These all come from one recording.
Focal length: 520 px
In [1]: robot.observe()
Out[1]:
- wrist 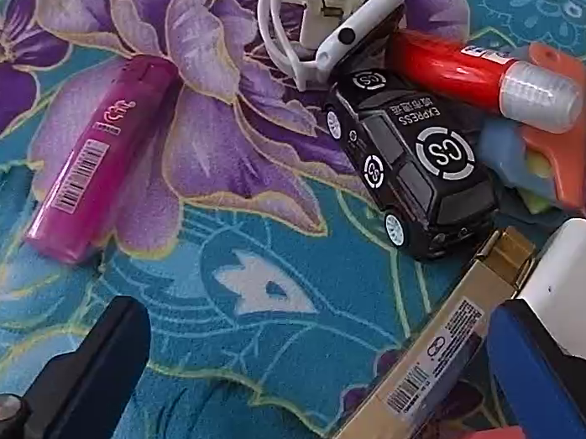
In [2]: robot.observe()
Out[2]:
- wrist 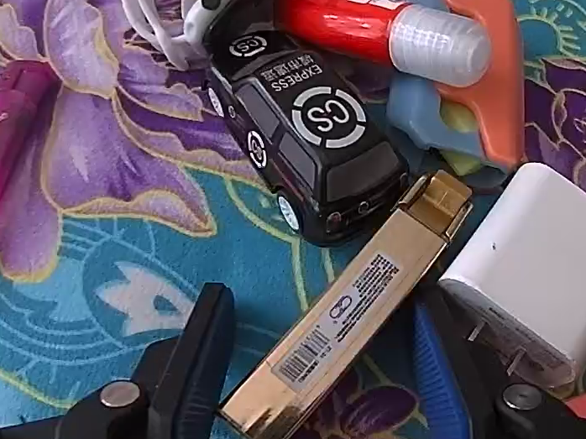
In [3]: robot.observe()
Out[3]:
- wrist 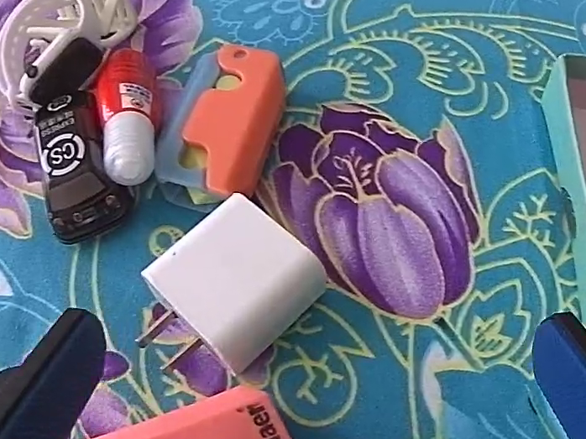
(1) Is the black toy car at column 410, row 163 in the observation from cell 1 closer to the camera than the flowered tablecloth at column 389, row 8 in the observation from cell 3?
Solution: yes
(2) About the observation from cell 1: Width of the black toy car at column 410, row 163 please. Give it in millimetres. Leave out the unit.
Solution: 37
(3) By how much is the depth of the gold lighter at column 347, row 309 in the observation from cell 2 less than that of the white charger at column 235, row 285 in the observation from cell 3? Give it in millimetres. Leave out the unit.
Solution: 38
